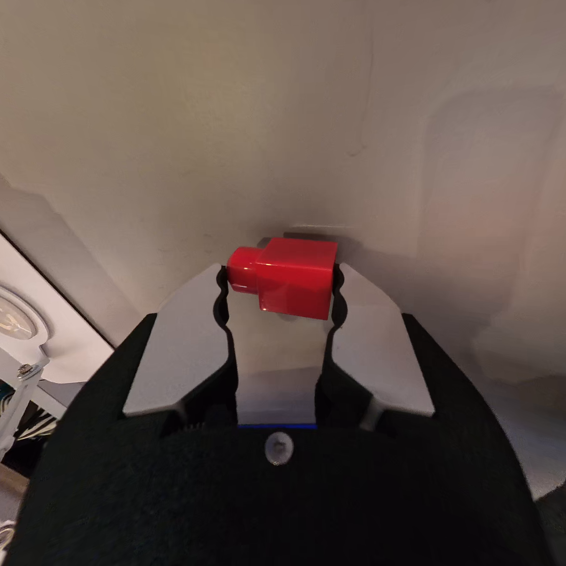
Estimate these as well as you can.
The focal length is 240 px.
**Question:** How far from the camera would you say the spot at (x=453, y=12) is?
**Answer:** Around 8.9cm.

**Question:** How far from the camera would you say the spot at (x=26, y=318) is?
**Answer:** Around 23.4cm.

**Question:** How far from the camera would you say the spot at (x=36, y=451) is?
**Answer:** Around 189.3cm.

